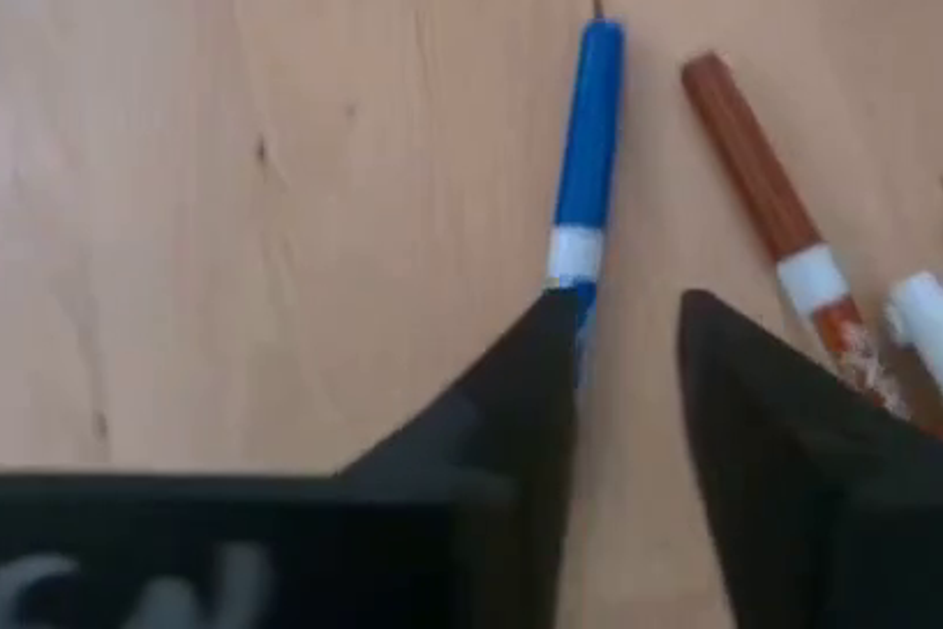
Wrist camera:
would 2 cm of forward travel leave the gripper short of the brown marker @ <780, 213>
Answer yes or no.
yes
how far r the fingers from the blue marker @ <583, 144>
The blue marker @ <583, 144> is 6 cm away.
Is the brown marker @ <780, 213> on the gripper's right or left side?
Should be right.
